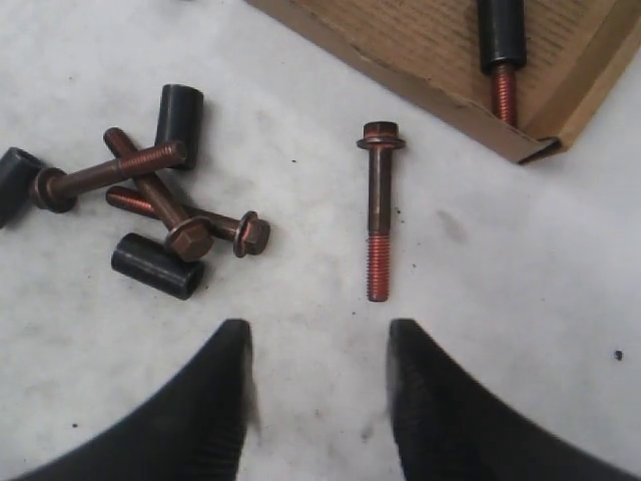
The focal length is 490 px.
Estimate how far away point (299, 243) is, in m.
0.21
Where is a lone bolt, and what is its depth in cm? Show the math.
Pixel: (379, 206)
Edges: (381, 121), (381, 301)
Apparent size = 301 - 121 = 180 px
Real size ≈ 7.4 cm
Depth = focal length * real size / apparent size = 490 * 7.4 / 180 = 20.1 cm
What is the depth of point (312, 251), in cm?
21.3
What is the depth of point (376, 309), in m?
0.21
